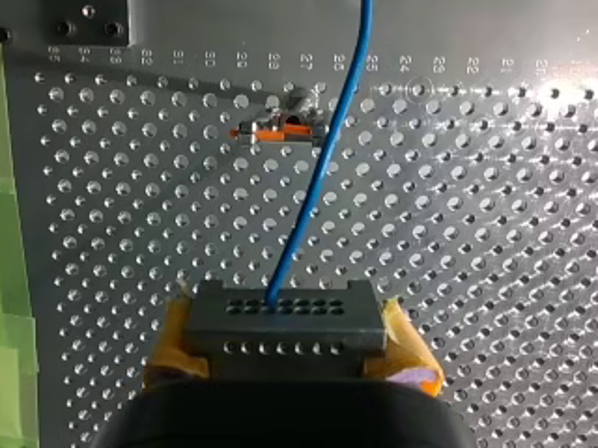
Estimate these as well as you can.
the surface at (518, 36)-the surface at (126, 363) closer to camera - The surface at (518, 36).
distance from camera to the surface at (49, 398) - 42 centimetres.
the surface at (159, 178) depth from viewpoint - 37 centimetres.
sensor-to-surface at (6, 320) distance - 41 centimetres.
